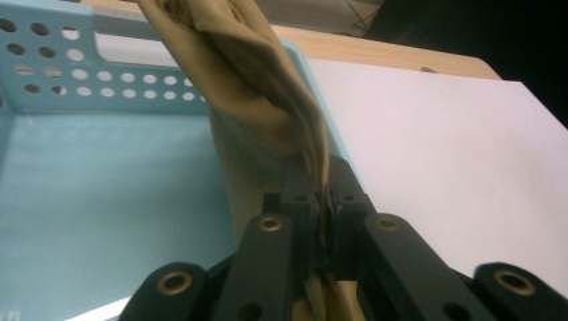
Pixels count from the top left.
Query: Point (x=497, y=187) — depth? Round it. Write numbers in words.
Result: thirty-seven centimetres
Query: Which one is more in the foreground, point (x=14, y=240) or point (x=161, y=30)?
Result: point (x=161, y=30)
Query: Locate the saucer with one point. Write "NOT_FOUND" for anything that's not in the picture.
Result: NOT_FOUND
Query: Locate the cloth with one point. Write "NOT_FOUND" for anything that's not in the picture.
Result: (x=268, y=100)
